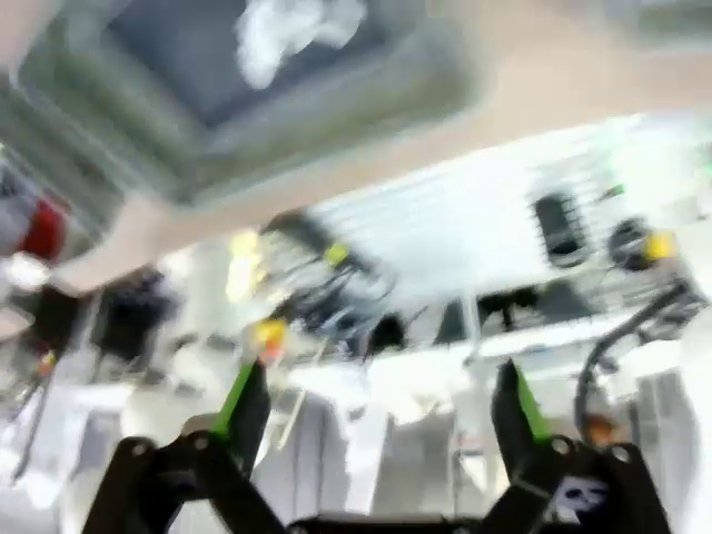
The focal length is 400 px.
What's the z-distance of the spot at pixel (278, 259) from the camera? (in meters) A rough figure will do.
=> About 0.75 meters from the camera.
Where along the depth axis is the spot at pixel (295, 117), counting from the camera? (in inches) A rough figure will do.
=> Approximately 13 inches.
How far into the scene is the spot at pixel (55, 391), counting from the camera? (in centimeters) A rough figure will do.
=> About 184 centimeters.
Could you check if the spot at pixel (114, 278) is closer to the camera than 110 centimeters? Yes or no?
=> yes
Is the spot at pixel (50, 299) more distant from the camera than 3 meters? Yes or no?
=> no
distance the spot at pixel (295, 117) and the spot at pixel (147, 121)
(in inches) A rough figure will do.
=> They're about 5 inches apart.
